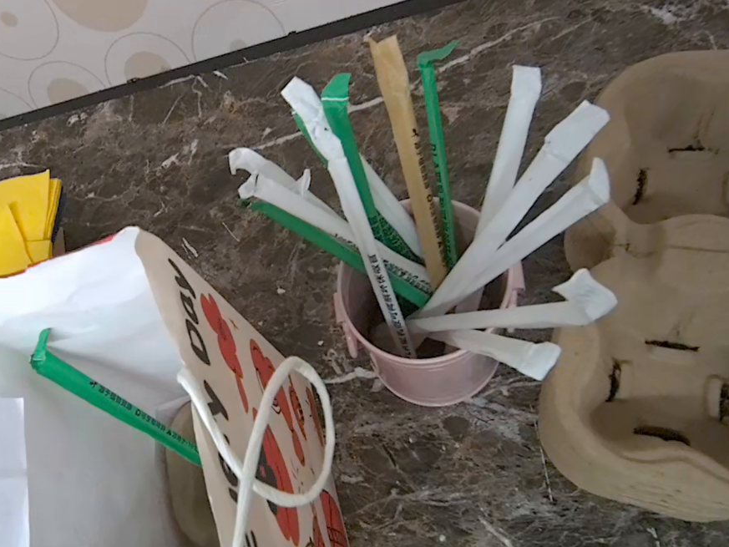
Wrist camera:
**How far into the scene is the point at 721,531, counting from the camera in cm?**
37.7 cm

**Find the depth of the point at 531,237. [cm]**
31.3 cm

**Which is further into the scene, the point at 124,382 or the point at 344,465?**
the point at 344,465

